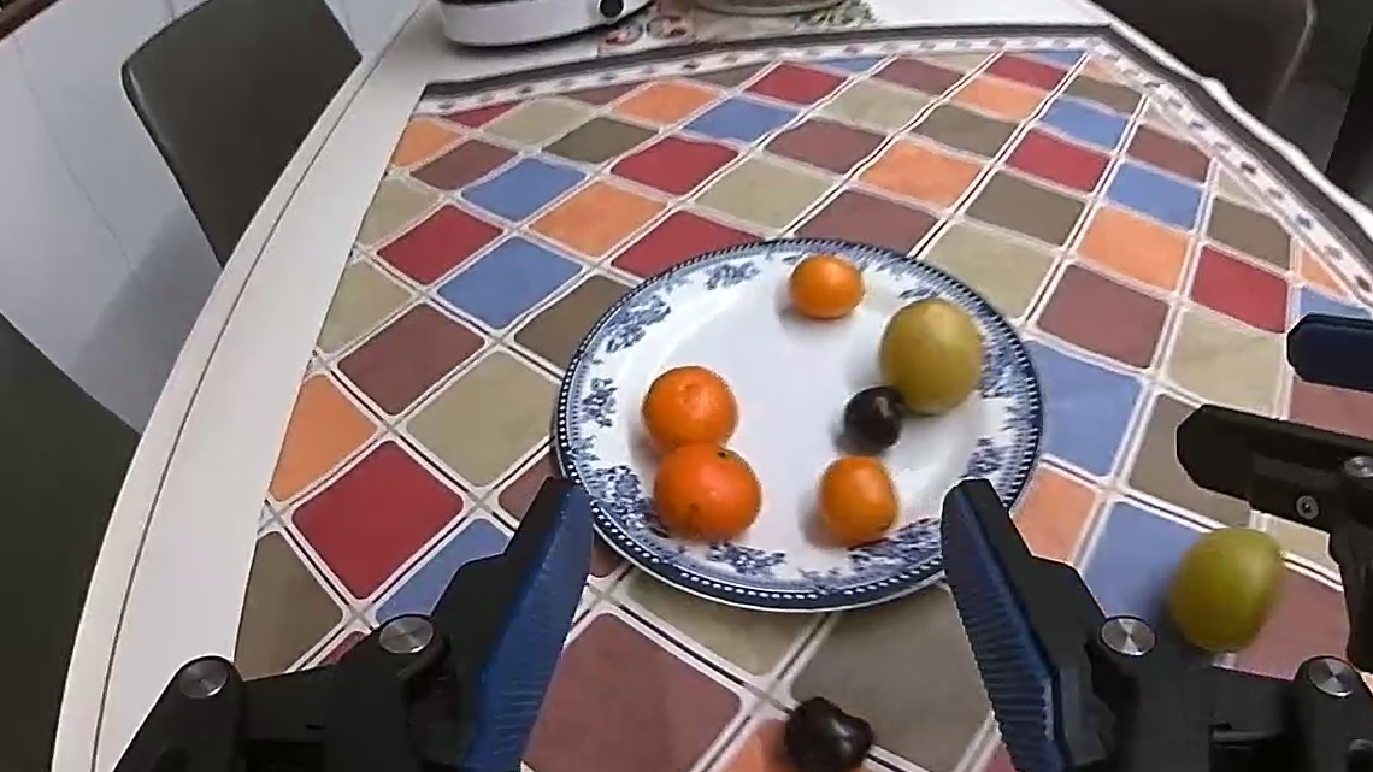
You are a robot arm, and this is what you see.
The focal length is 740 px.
Panning which way, left or right, would bring the green-yellow fruit near (1226,588) through the centre of the view before it exits? Return JSON. Answer: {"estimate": "right"}
To group a napkin with the green-yellow fruit near (1226,588), which side of the photo, right or left, should it be placed on? Return JSON. Answer: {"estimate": "right"}
